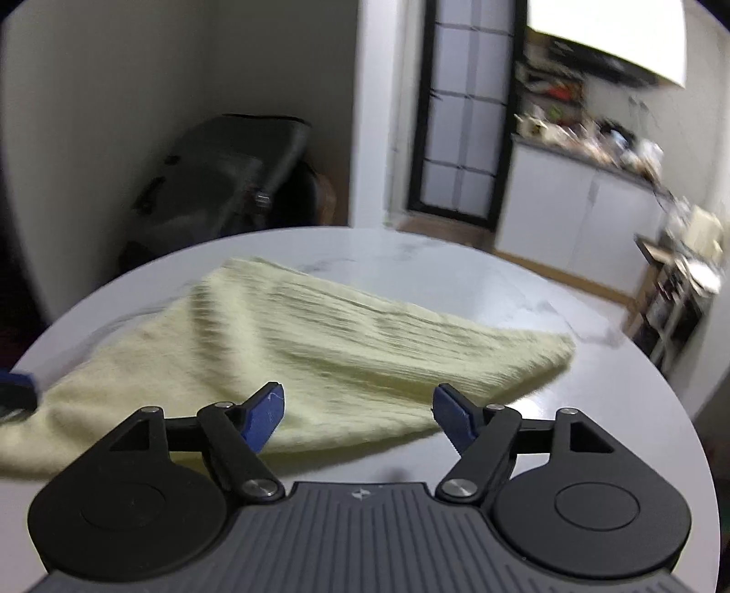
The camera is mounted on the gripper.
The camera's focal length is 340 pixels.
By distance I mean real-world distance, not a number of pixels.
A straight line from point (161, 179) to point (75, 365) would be 0.610 meters long.
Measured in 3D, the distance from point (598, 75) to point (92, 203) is 2.516 meters.
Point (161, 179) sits 0.636 meters from the camera.
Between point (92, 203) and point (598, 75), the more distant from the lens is point (598, 75).
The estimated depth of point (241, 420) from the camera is 0.095 meters.
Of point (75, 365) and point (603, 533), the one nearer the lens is point (603, 533).
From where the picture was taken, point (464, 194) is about 2.309 meters away.
